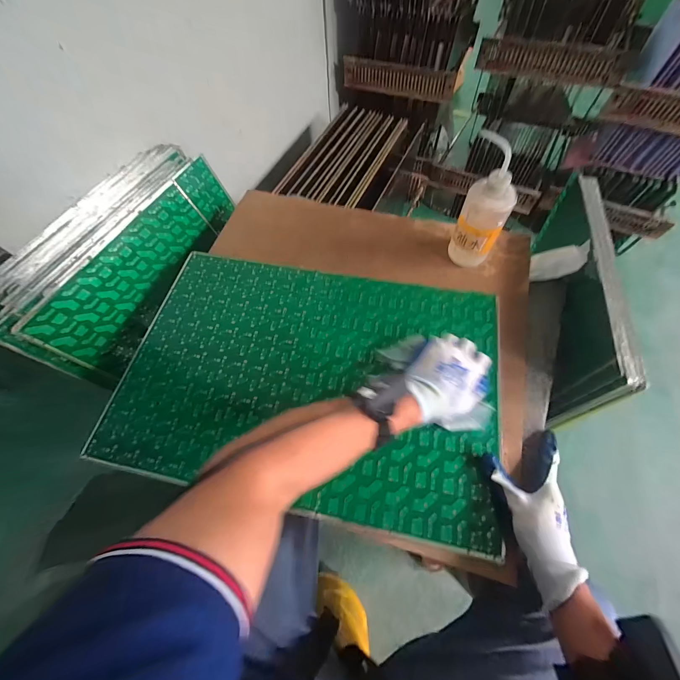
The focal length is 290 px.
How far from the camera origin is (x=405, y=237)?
0.595m

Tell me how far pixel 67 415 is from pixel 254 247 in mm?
920

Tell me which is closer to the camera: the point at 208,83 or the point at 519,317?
the point at 519,317

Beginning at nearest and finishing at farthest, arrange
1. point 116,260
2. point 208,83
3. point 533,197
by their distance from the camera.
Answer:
1. point 116,260
2. point 208,83
3. point 533,197

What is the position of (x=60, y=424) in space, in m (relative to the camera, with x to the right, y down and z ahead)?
(-0.912, 0.276, 0.946)

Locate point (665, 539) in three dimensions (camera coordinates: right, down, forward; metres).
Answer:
(0.954, 0.585, 0.850)

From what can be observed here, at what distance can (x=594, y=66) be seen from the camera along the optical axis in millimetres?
873

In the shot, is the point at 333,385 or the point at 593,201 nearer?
the point at 333,385

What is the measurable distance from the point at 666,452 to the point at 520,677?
36.81 inches

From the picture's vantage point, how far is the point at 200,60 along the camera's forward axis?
666 mm

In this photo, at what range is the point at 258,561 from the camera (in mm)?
218

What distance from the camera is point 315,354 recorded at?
0.494 meters

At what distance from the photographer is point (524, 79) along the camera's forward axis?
969 mm

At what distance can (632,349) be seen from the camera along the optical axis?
0.394m

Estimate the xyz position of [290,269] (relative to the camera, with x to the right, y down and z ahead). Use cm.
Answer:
(-9.8, -13.9, 57.3)

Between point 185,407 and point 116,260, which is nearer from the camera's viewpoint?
point 185,407

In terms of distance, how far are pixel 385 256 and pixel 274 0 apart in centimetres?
81.9

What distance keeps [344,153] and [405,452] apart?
0.910 metres

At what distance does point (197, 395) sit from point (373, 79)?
4.223ft

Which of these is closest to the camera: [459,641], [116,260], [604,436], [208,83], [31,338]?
[459,641]

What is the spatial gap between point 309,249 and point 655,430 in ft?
3.780

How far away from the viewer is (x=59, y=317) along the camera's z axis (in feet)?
1.691

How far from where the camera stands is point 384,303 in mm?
533
